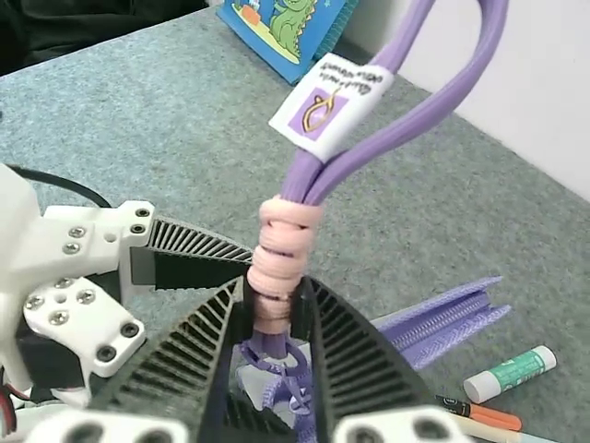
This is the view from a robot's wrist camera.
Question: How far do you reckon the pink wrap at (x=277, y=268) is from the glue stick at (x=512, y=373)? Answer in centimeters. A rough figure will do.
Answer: 31 cm

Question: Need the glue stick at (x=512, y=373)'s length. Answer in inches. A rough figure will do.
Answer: 3 in

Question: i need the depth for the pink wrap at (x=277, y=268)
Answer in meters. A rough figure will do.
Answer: 0.12 m

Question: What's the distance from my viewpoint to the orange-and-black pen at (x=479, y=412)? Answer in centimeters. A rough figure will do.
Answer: 34 cm

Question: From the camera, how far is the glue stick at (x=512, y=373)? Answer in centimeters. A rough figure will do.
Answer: 35 cm

